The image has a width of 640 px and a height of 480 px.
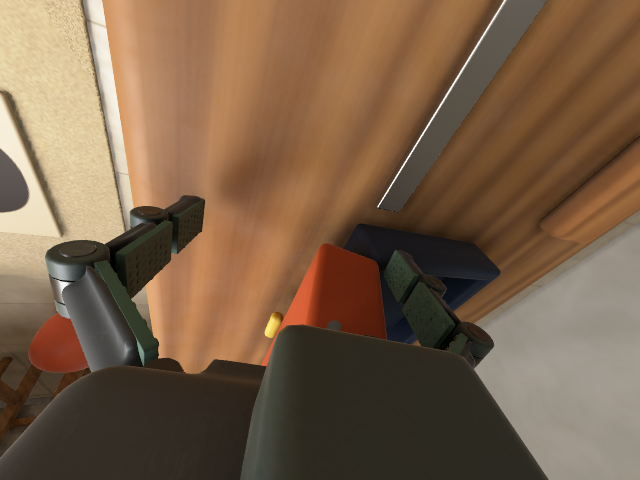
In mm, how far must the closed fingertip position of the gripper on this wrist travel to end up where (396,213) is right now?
106

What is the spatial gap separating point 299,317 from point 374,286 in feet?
0.18

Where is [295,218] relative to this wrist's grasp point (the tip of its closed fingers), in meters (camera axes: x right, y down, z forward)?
(-0.009, -0.019, 0.033)

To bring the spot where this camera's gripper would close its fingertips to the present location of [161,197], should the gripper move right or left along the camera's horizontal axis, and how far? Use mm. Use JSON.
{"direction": "left", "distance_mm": 100}

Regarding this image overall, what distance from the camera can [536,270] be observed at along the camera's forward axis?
1.260ft

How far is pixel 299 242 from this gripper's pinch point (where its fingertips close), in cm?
5.5

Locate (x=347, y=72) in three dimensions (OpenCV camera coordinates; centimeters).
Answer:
(1.6, -9.9, 13.8)

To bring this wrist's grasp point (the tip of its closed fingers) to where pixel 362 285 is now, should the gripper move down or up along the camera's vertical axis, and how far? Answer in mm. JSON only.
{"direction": "down", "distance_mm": 30}

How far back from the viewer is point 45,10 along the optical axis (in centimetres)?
58.6

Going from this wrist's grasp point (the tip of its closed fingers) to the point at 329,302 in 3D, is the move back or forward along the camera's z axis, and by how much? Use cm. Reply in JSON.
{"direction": "back", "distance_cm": 3.5}

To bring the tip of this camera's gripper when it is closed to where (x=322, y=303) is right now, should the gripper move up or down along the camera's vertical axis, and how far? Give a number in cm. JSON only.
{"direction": "down", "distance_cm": 3.6}

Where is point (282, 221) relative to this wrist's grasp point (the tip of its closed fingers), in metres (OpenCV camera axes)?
(-0.020, -0.016, 0.032)

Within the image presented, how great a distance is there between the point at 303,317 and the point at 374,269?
67mm

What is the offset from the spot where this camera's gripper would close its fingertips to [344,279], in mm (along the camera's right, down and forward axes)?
(29, 26, -16)

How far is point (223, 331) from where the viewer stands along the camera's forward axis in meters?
0.31

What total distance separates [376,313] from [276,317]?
0.426 feet

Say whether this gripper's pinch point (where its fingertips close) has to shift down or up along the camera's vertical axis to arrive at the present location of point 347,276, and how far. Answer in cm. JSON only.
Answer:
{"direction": "down", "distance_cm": 2.4}

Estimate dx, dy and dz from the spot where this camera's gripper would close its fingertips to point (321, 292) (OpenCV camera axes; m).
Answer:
(0.013, 0.031, -0.031)

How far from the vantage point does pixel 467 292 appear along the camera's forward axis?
0.891 feet

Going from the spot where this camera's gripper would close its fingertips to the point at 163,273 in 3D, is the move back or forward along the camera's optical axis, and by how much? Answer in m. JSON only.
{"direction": "forward", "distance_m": 0.045}
